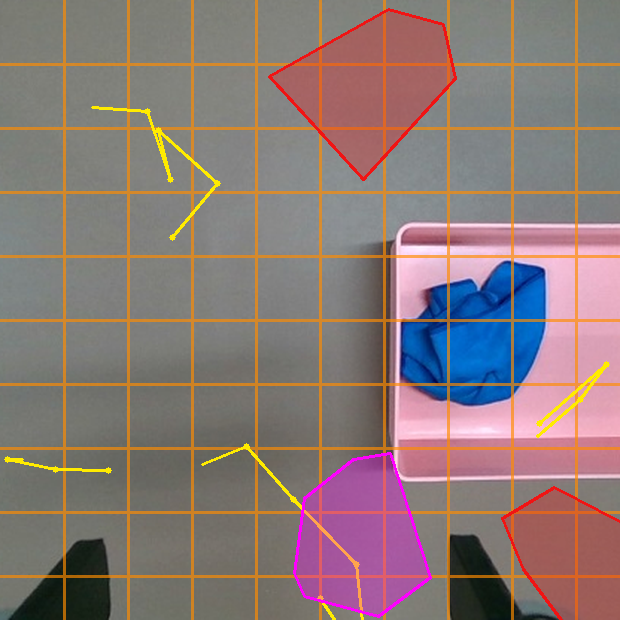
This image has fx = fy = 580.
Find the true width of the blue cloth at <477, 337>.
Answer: 0.149 m
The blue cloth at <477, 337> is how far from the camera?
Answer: 0.590 m
